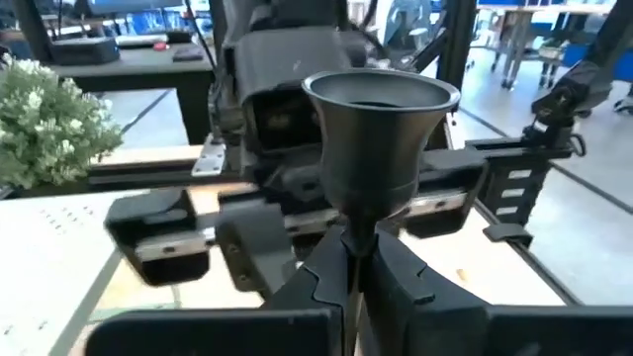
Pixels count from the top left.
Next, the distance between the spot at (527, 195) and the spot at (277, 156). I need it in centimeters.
Just about 67.3 cm.
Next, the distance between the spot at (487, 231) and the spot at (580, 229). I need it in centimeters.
Just about 163.0 cm.
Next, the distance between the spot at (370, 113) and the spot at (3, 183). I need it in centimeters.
Just about 48.3 cm.
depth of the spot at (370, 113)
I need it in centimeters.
I'd estimate 6.8 cm.
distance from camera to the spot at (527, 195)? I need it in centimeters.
65.9 cm or so.
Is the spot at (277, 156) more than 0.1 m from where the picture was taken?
Yes.
